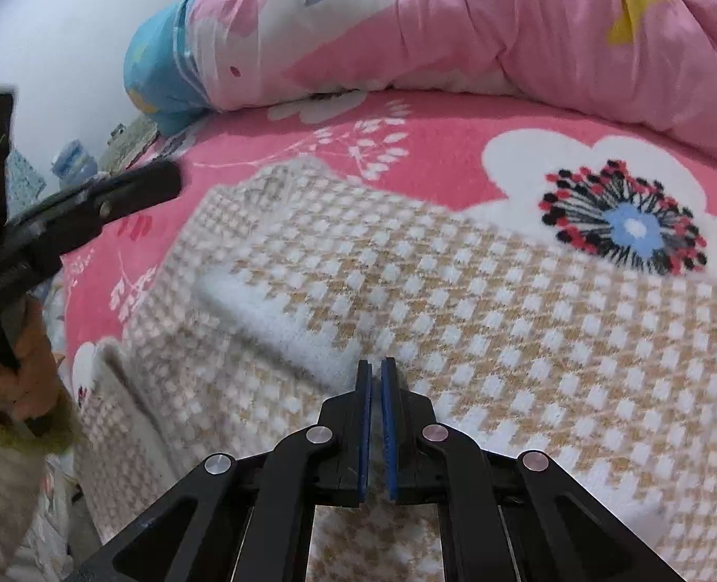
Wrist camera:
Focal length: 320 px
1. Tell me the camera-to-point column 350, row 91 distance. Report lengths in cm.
It's roughly 36.9 cm from the lens.
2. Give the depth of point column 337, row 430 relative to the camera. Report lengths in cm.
8.0 cm or so.
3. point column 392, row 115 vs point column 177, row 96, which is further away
That's point column 177, row 96.
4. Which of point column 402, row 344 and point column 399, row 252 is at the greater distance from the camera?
Point column 399, row 252, I'd say.
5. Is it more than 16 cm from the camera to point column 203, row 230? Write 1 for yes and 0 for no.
1
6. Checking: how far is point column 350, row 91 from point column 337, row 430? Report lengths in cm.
approx 42.0 cm
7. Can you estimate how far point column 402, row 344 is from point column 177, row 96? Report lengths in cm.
Somewhere around 64.6 cm.
